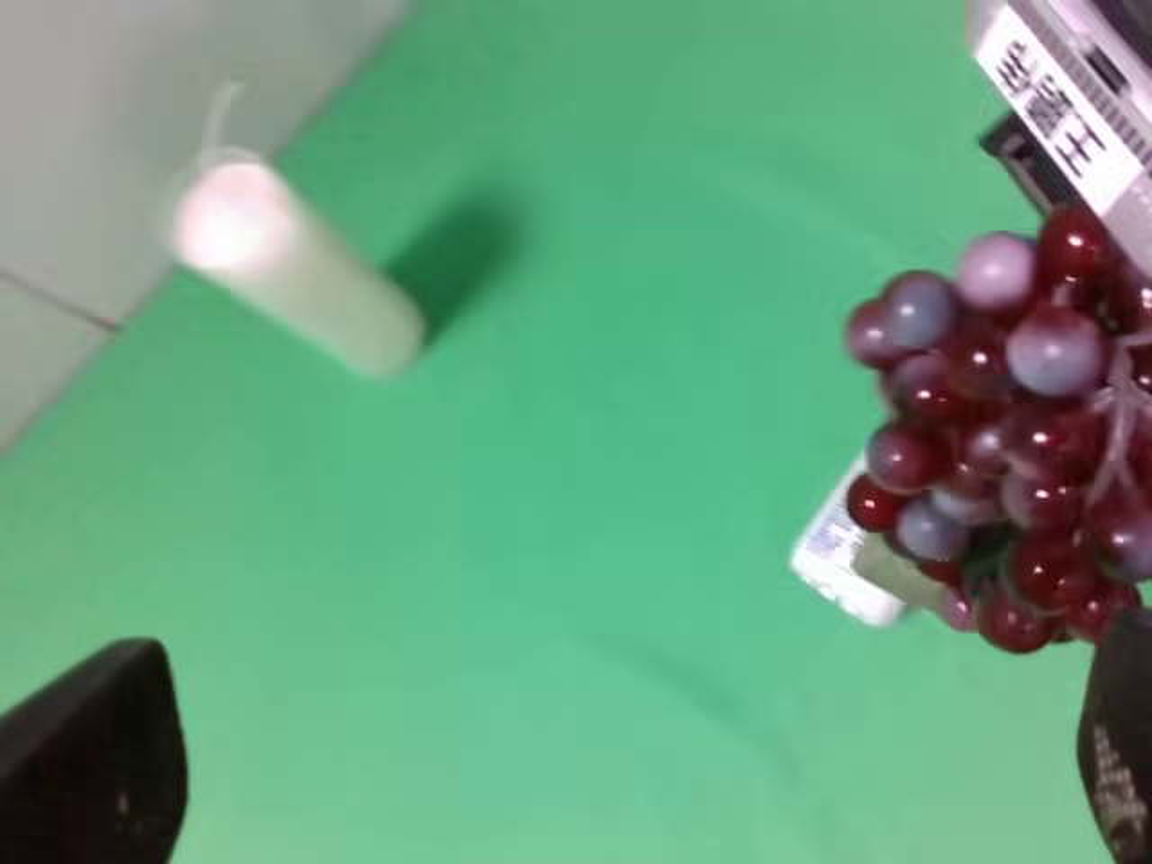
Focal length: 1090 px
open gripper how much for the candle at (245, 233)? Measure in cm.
4.5
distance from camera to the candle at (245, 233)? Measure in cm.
43.0
